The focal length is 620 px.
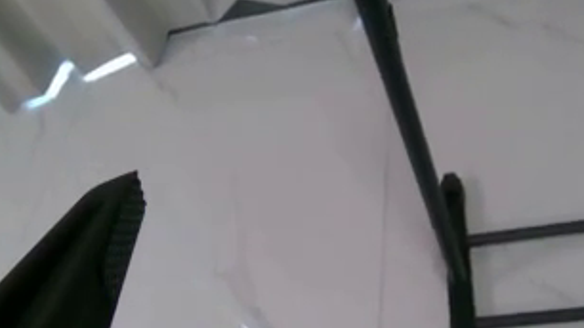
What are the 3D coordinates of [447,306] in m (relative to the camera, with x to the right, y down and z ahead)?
(0.233, 0.213, 0.909)

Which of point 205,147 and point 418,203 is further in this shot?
point 205,147

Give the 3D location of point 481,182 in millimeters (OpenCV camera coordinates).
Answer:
(319, 31, 1028)

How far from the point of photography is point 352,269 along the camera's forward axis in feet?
3.30

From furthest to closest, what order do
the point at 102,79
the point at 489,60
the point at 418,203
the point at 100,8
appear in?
the point at 102,79
the point at 100,8
the point at 489,60
the point at 418,203

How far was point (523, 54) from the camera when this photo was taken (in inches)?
46.14

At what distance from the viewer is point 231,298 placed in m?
1.05

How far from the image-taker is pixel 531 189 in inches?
38.85

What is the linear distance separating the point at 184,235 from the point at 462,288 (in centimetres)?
53.6

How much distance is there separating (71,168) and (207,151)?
331 mm

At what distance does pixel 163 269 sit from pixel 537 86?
0.75m

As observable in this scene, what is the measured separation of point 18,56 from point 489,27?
1.08 meters

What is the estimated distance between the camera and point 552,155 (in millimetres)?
1012

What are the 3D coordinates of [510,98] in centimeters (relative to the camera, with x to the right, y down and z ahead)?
(39.7, -11.8, 111.8)

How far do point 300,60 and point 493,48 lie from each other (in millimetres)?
406

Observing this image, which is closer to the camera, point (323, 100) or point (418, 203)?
point (418, 203)

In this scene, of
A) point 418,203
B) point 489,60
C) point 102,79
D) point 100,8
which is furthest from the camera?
point 102,79

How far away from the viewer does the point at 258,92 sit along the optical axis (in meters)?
1.35

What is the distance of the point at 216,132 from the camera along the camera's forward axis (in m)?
1.32

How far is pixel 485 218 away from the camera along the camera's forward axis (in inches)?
38.69

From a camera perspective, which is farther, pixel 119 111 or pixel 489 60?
pixel 119 111

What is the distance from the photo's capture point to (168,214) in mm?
1219

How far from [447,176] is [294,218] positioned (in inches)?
11.01
